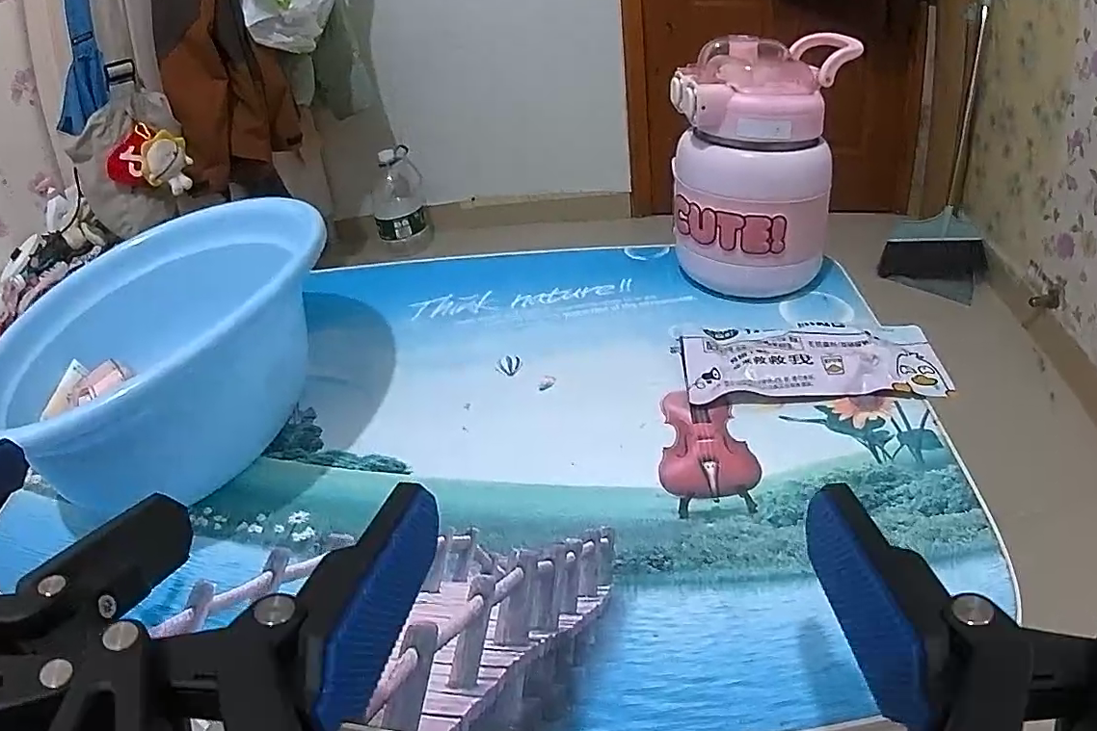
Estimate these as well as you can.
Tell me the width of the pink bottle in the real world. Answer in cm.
10.0 centimeters
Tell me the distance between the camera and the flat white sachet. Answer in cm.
30.3 centimeters
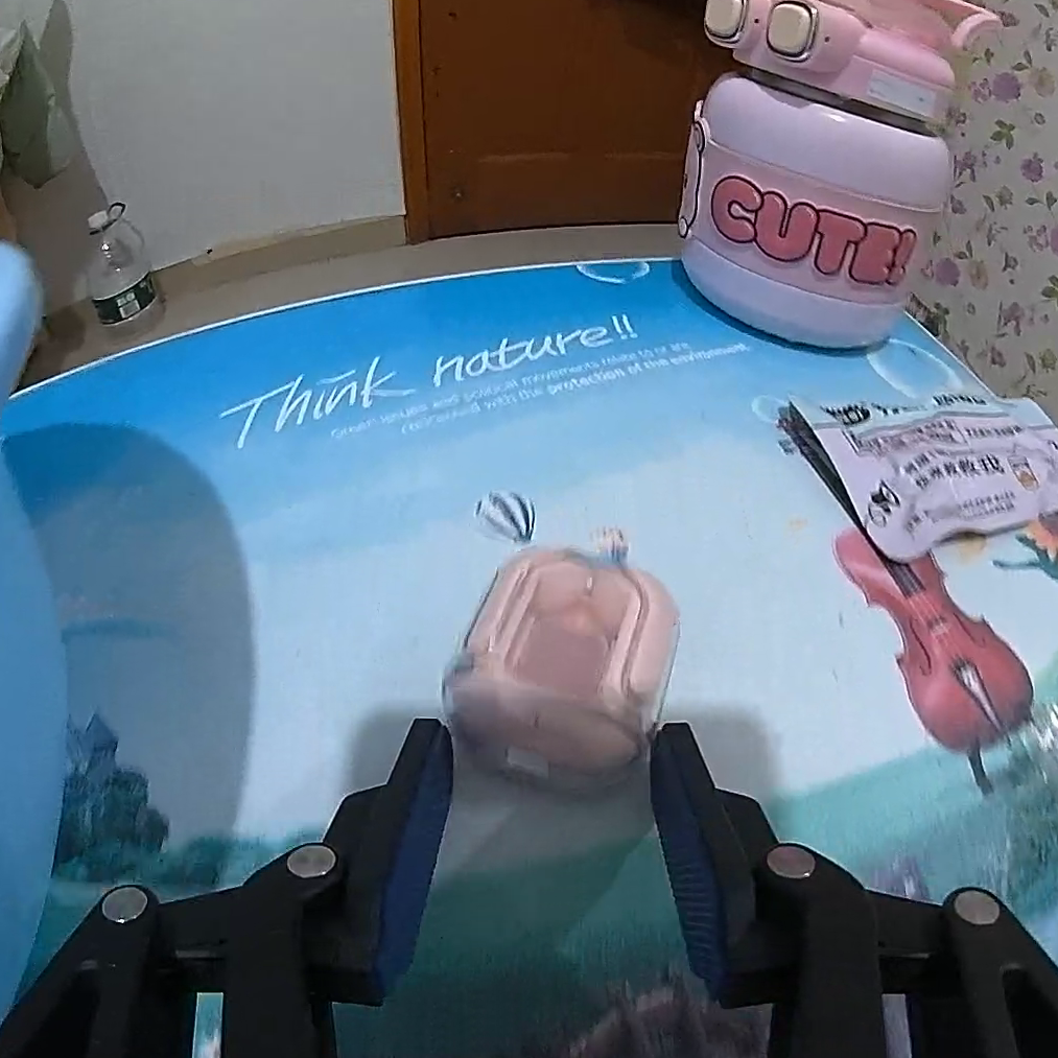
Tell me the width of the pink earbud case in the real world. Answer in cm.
3.9 centimeters
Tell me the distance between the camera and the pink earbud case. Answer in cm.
11.4 centimeters
